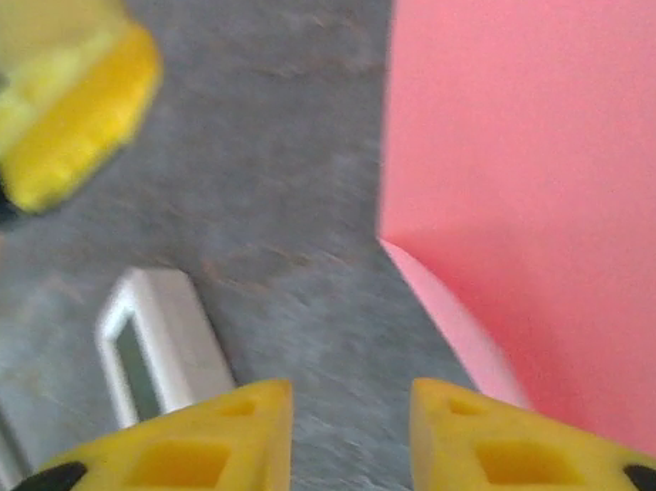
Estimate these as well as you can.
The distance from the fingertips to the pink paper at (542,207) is 3.5 inches.
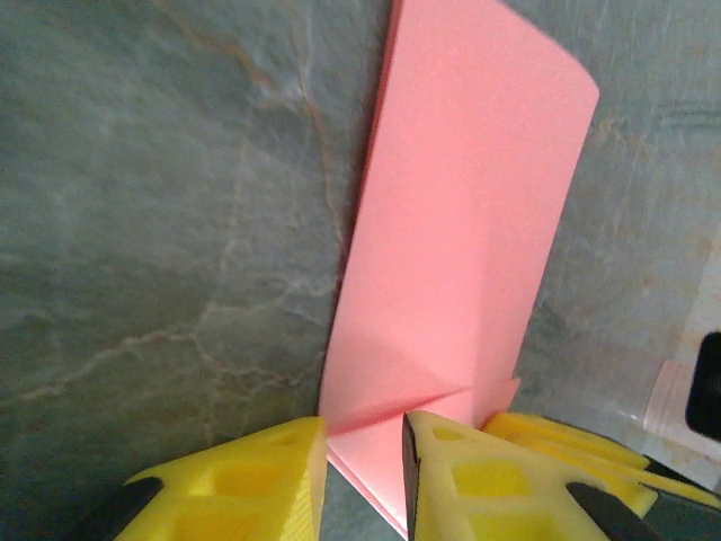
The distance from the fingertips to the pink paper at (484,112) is 3.3 inches.
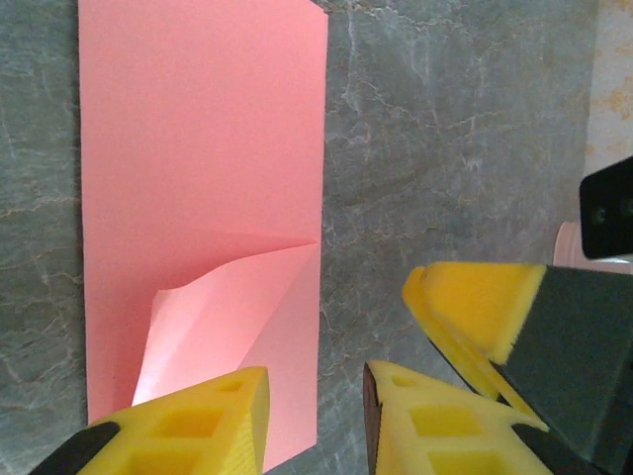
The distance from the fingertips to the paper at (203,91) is 4.0 inches.
